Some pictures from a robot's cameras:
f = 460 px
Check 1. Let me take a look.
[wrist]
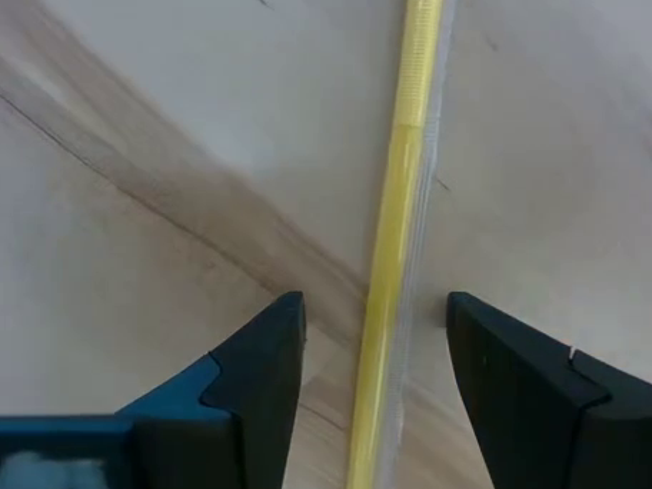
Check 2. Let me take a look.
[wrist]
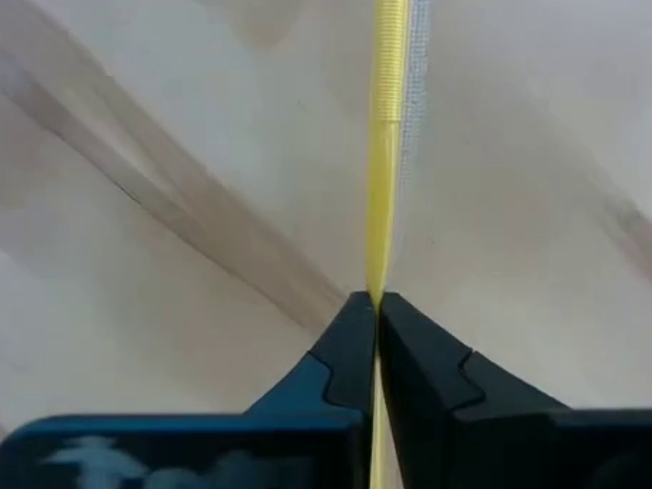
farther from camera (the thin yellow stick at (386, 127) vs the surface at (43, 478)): The thin yellow stick at (386, 127)
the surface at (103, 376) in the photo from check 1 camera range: 10.9 centimetres
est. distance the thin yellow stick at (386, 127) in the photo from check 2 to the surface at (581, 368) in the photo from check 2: 9.1 centimetres
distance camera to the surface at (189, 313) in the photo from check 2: 13.3 centimetres
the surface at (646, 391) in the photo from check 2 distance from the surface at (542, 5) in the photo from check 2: 11.6 centimetres
